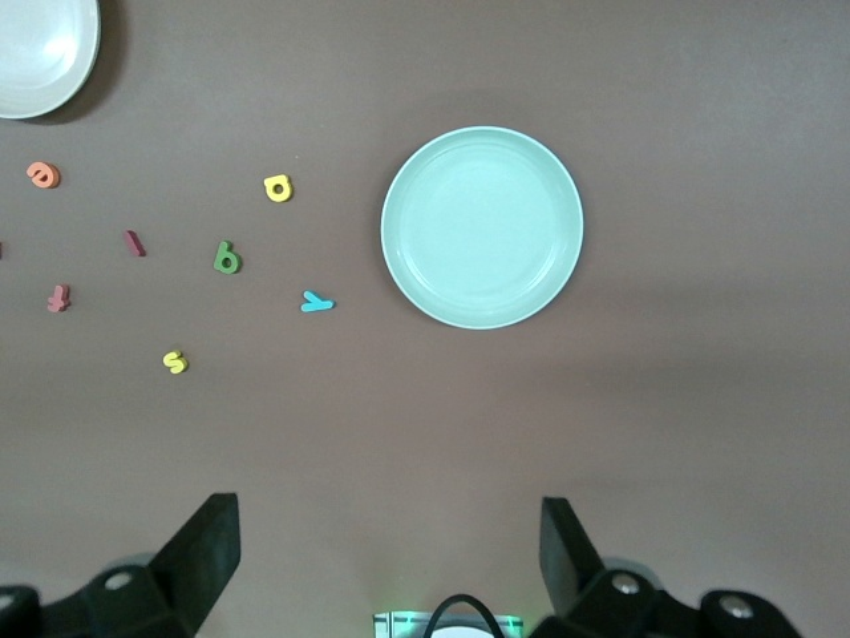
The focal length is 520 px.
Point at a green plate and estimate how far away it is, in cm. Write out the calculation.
Location: (482, 222)
Edge pixels: (482, 126), (482, 328)
Apparent span = 328 - 126 = 202 px
Physical span ≈ 20.0 cm
Depth = focal length * physical span / apparent span = 520 * 20.0 / 202 = 51.5 cm
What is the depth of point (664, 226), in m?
0.523
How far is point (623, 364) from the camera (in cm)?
56.6
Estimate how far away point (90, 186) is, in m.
0.536
